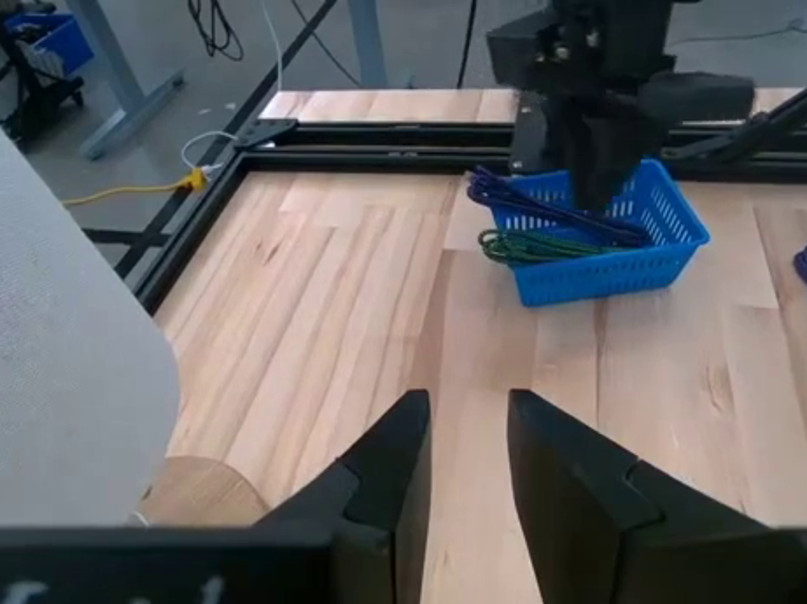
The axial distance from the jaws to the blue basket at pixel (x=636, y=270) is 32.9 centimetres.
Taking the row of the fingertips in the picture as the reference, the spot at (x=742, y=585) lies below it.
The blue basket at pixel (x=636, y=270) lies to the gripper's right.
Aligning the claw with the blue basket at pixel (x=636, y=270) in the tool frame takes 15.5 centimetres right and 5.8 centimetres down.
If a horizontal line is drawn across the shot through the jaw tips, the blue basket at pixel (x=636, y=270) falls above it.
